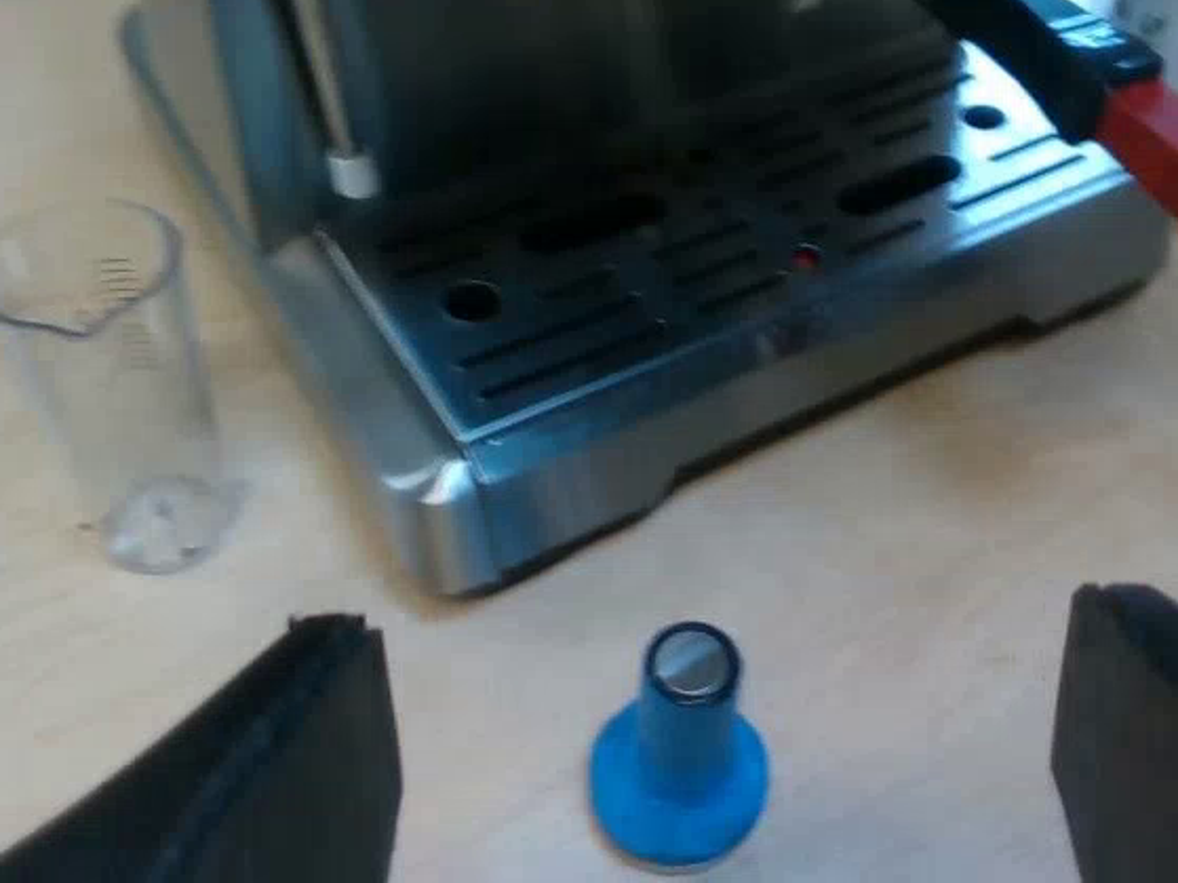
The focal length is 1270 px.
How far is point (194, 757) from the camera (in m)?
0.089
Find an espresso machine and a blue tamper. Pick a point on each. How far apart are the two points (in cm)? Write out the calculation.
Espresso machine: pixel (601, 175), depth: about 46.6 cm
Blue tamper: pixel (677, 761), depth: about 32.4 cm
Gap across the image: about 17.7 cm
Depth gap = 46.6 - 32.4 = 14.2 cm
Straight-line distance = sqrt(gap across the image^2 + depth gap^2) = sqrt(17.7^2 + 14.2^2) = 22.7 cm
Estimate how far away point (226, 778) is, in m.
0.086
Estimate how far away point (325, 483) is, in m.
0.431
